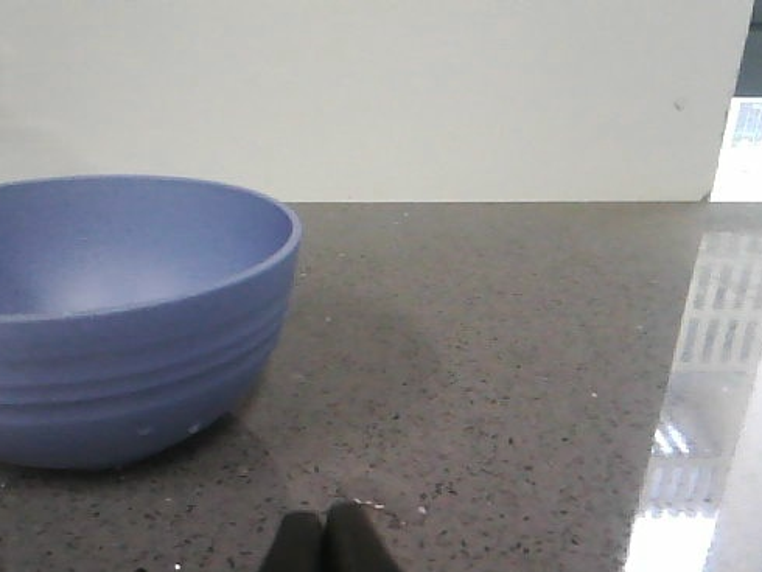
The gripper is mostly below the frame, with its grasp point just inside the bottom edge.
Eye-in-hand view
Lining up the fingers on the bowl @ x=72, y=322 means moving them 6 centimeters to the left and 1 centimeter up.
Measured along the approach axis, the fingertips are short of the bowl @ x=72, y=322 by 8 centimeters.
